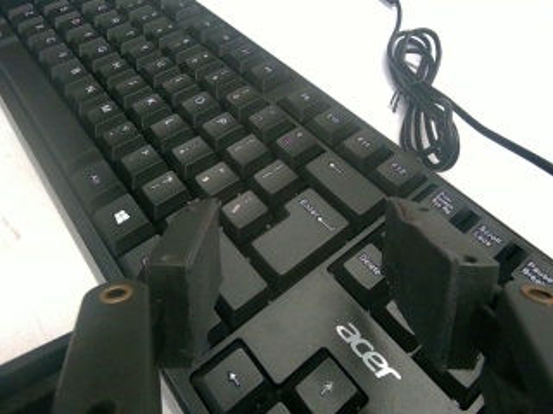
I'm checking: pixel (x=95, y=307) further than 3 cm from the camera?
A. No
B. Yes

B

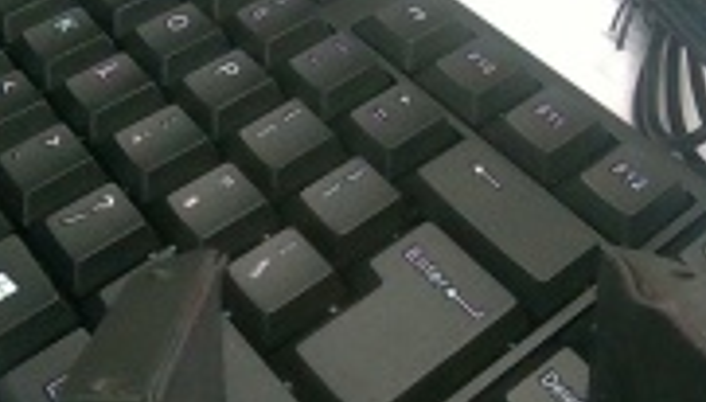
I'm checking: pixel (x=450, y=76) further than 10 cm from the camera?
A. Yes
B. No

A

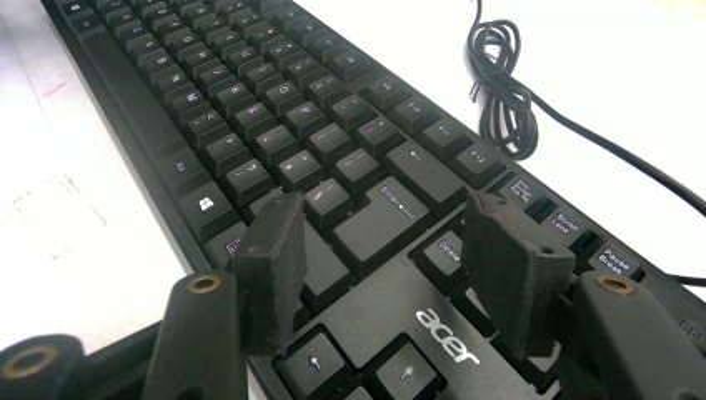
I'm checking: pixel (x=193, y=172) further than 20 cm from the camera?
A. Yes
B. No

B

